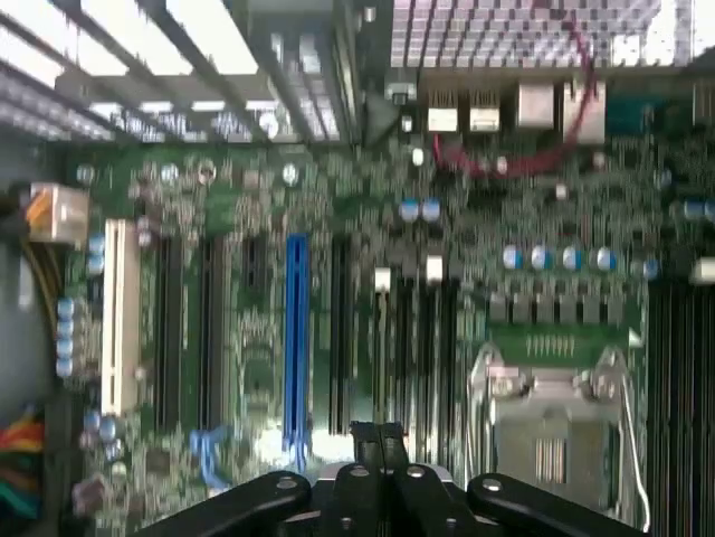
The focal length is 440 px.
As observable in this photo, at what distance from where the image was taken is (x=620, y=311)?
0.635 feet

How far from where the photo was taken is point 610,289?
19.9 cm

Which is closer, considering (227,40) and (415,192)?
(227,40)

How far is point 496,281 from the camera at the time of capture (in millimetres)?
202

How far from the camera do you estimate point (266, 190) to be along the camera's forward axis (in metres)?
0.21

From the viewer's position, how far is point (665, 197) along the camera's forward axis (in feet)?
0.65

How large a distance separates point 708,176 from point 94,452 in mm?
316

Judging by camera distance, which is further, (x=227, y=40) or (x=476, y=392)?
(x=476, y=392)

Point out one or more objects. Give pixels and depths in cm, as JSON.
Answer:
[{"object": "metal CPU socket", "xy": [553, 413], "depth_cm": 19.6}]

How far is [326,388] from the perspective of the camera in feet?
0.67

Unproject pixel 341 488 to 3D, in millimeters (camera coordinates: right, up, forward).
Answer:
(-3, -48, 98)

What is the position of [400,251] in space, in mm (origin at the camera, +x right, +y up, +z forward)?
(20, 10, 202)

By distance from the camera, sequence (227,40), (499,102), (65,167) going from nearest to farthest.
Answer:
(227,40), (499,102), (65,167)

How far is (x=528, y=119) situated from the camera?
175 millimetres

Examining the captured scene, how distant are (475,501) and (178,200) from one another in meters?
0.18

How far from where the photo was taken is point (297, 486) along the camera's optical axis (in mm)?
98

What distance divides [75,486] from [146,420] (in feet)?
0.14

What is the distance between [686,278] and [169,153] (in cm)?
24.0
